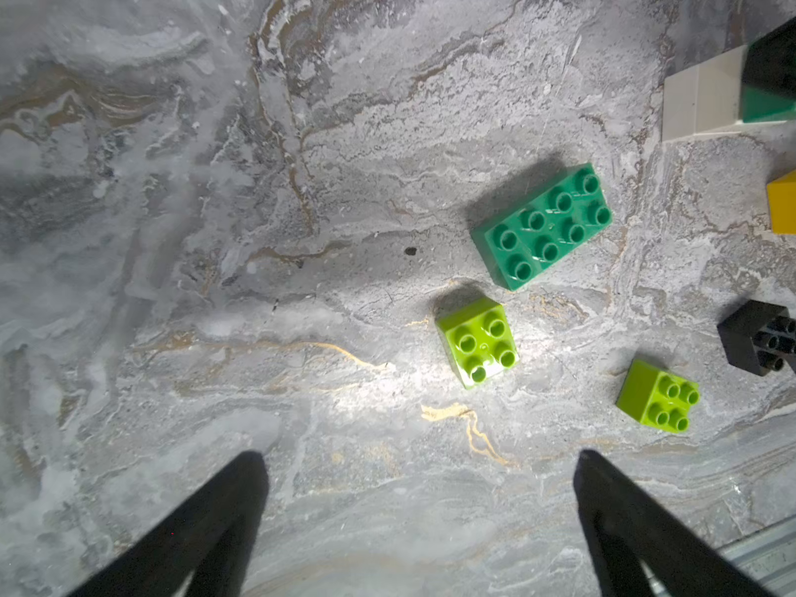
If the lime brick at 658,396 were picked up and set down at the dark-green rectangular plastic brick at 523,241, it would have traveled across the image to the left.
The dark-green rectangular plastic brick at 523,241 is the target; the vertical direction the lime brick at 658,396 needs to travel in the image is up.
